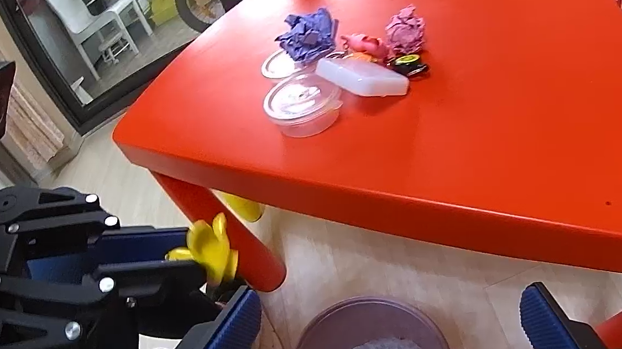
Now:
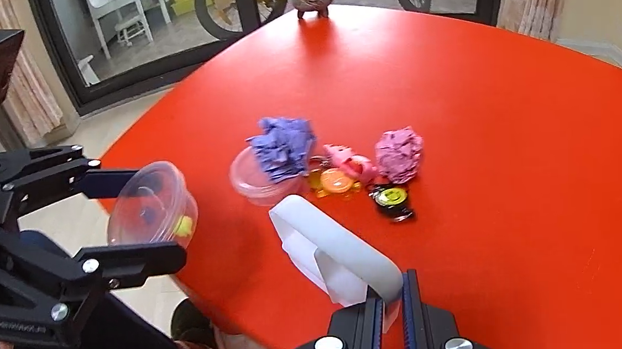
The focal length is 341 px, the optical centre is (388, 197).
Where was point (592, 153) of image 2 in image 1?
[573, 23]
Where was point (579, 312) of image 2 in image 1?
[594, 122]
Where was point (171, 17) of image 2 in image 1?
[152, 27]
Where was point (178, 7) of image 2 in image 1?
[158, 17]
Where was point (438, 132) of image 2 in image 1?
[435, 23]
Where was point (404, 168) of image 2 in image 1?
[413, 38]
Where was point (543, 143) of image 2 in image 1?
[528, 19]
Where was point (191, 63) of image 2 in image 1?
hidden
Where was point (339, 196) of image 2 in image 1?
hidden
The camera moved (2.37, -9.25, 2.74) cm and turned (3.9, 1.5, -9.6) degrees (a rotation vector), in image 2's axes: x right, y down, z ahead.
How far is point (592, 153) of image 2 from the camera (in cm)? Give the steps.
In image 1: (573, 23)
Lens distortion: too large to triangulate
Depth by eye: about 29.3 cm
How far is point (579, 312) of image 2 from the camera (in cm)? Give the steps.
In image 1: (594, 122)
Lens distortion: too large to triangulate
Depth by eye: about 19.4 cm
